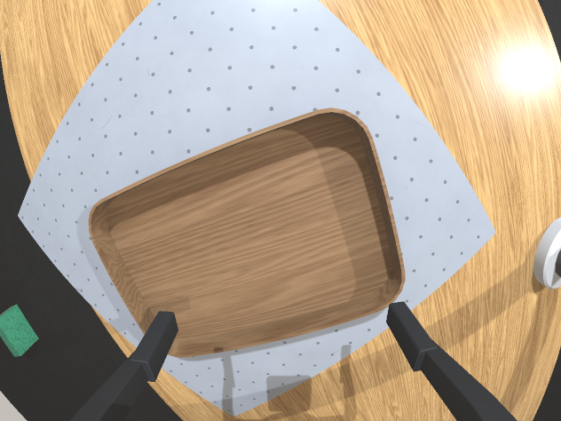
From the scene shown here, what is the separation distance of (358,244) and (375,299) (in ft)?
0.18

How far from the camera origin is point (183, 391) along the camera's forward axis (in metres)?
0.31

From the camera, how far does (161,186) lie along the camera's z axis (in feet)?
0.76

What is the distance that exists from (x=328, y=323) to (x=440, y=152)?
0.18 meters

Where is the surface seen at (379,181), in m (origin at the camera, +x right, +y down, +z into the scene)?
(0.074, -0.021, 0.203)

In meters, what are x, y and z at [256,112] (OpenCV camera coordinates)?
(-0.019, -0.078, 0.217)

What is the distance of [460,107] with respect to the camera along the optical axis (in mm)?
208

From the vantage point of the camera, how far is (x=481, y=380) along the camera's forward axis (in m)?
0.29

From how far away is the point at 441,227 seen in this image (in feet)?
0.77

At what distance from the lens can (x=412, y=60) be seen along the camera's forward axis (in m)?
0.20

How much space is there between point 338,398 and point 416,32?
1.325 feet

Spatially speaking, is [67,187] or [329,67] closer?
[329,67]

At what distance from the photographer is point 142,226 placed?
0.24 meters

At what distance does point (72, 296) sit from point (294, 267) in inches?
65.41

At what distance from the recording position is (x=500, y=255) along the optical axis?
242mm

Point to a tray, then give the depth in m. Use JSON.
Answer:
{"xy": [256, 236], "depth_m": 0.241}

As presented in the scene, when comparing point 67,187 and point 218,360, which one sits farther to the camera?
point 218,360
